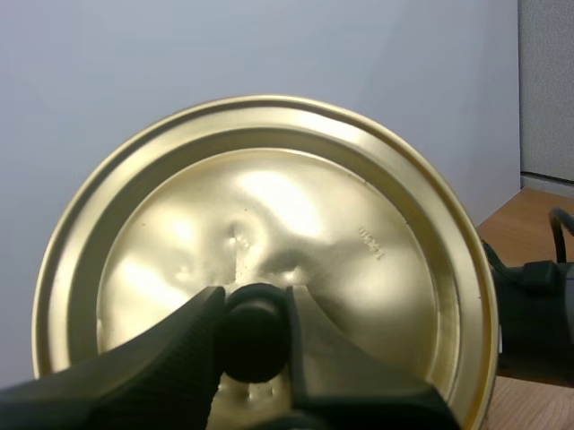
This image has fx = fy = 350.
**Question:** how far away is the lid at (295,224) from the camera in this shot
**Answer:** Approx. 138 mm

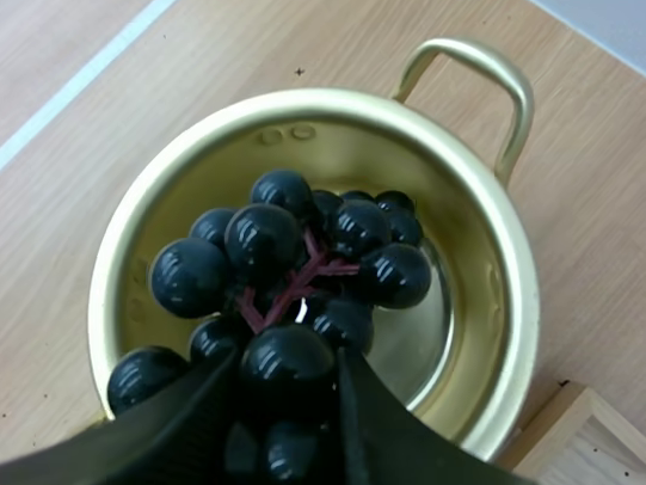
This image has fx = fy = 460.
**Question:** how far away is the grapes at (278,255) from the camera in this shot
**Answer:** Approx. 125 mm

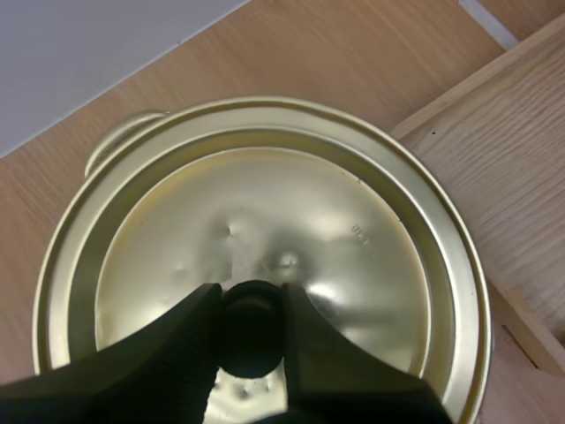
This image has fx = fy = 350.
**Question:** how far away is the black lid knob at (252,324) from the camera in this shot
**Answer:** Approx. 108 mm

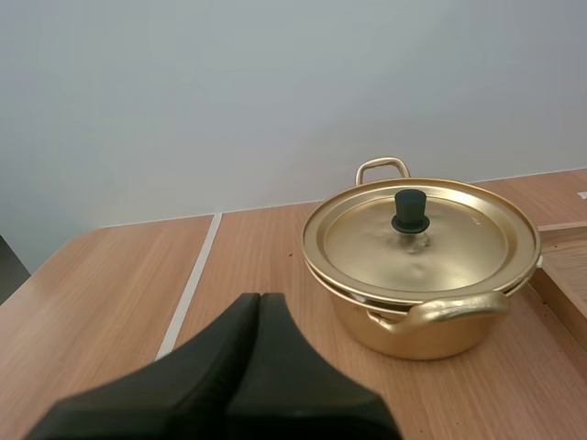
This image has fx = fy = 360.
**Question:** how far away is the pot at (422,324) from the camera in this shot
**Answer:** Approx. 188 mm

